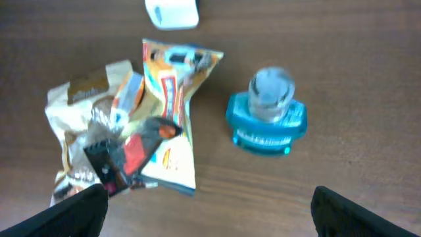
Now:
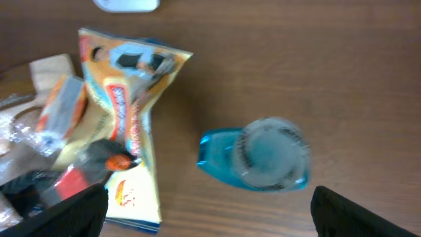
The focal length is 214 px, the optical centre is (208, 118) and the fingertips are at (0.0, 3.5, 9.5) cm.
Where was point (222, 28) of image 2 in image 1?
[249, 36]
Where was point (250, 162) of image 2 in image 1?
[258, 92]
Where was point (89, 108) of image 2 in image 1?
[145, 97]
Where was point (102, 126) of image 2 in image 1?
[155, 109]
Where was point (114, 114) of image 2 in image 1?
[165, 99]
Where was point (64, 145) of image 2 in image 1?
[127, 123]
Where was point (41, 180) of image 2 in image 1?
[111, 146]
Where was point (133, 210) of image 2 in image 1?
[176, 174]
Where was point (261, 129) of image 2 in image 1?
[265, 74]
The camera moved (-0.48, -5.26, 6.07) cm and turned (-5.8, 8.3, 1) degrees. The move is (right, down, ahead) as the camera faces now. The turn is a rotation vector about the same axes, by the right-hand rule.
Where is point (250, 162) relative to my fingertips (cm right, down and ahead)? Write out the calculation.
Match in image 1: (258, 92)
Lens distortion: small
Without the rotation = (258, 92) rotated by (5.8, -8.3, -1) degrees = (226, 70)
Parallax in y = 70 − 162 = -92 px
Pixels from centre = 70 − 118 = -48 px
Depth = (focal length × move down − pixels from centre × move ahead) ÷ parallax = (214 × (-5.26) − (-48) × 6.07) ÷ (-92) = (-1125.64 − (-291.36)) ÷ (-92) = -834.28 ÷ (-92) = 9.1 cm
Right of the camera = (x − centre x) × depth ÷ focal length = (250 − 208) × 9.1 ÷ 214 = 1.8 cm
Down from the camera = (y − centre y) × depth ÷ focal length = (162 − 118) × 9.1 ÷ 214 = 1.9 cm
Offset = (right, down, depth) − fingertips = (1.8, 1.9, 9.1) − (0.0, 3.5, 9.5) = (1.8, -1.6, -0.4) cm
If I closed now, would that point be between the fingertips? maybe
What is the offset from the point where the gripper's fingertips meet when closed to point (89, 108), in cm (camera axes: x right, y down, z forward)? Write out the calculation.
Match in image 1: (145, 97)
Lens distortion: small
Without the rotation = (145, 97) rotated by (5.8, -8.3, -1) degrees = (108, 74)
Parallax in y = 74 − 108 = -34 px
Pixels from centre = 74 − 118 = -44 px
Depth = (focal length × move down − pixels from centre × move ahead) ÷ parallax = (214 × (-5.26) − (-44) × 6.07) ÷ (-34) = (-1125.64 − (-267.08)) ÷ (-34) = -858.56 ÷ (-34) = 25.3 cm
Right of the camera ≈ -14.2 cm
Down from the camera ≈ -1.2 cm
Offset = (right, down, depth) − fingertips = (-14.2, -1.2, 25.3) − (0.0, 3.5, 9.5) = (-14.2, -4.7, 15.8) cm
If I closed now, would that point be between the fingertips? no
